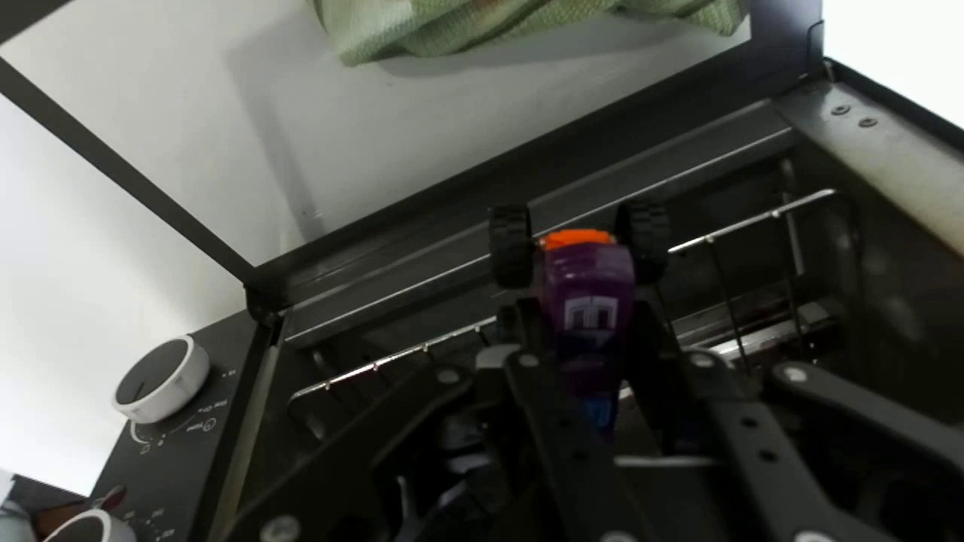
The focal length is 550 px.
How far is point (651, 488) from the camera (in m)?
0.09
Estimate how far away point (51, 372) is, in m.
0.35
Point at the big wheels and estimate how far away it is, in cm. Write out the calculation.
Position in the image: (510, 247)
Edges: (488, 249), (536, 244)
Size in pixels = √((536 − 488)² + (249 − 244)²) = 48 px
True size ≈ 1.4 cm
Distance = focal length × true size / size in pixels = 550 × 1.4 / 48 = 16.0 cm
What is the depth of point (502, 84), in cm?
25.1
